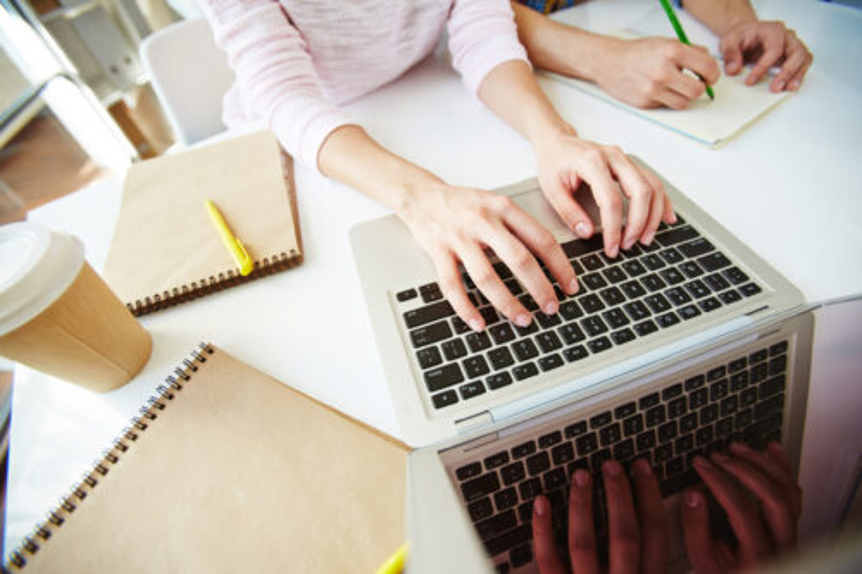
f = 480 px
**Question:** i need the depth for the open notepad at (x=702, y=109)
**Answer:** The depth is 49.4cm.

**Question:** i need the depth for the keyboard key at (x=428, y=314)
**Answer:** The depth is 35.3cm.

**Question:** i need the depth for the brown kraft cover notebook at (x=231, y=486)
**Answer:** The depth is 29.9cm.

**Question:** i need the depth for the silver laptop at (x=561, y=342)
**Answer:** The depth is 32.9cm.

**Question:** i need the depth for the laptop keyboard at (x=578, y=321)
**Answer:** The depth is 33.8cm.

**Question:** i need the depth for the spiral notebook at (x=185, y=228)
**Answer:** The depth is 44.0cm.

